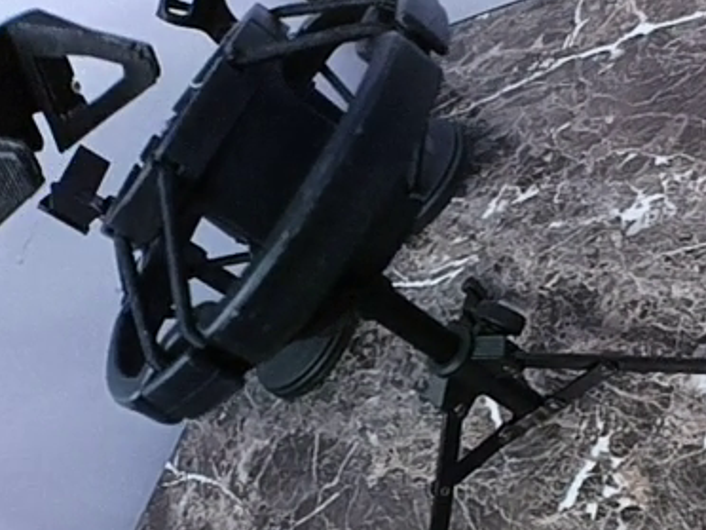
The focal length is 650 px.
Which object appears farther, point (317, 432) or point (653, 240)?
point (317, 432)

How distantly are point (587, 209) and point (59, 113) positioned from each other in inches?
11.05

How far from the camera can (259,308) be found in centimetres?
13.8

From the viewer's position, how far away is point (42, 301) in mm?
571

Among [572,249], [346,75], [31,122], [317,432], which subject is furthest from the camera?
[346,75]

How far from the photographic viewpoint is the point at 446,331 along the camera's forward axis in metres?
0.254

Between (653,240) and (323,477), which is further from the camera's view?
(323,477)

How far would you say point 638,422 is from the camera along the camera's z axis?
0.850 ft

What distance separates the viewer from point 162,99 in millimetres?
634

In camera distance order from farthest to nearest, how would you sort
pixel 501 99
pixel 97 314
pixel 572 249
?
pixel 97 314 > pixel 501 99 > pixel 572 249

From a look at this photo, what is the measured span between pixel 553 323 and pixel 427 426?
3.63 inches

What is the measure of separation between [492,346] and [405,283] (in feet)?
0.652

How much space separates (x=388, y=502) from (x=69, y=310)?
38.7cm

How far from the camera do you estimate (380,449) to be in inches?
14.80

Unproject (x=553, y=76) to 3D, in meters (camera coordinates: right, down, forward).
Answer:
(0.146, -0.140, 0.451)

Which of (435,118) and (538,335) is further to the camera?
(435,118)

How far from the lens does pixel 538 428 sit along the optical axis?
0.300 m

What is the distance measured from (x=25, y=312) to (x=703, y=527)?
0.569 meters

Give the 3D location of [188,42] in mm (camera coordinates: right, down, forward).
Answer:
(-173, -236, 647)

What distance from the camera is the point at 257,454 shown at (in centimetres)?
47.4

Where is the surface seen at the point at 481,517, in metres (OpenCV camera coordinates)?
(0.062, 0.122, 0.294)

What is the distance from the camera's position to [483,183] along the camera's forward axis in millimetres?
447

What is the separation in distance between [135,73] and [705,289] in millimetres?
264
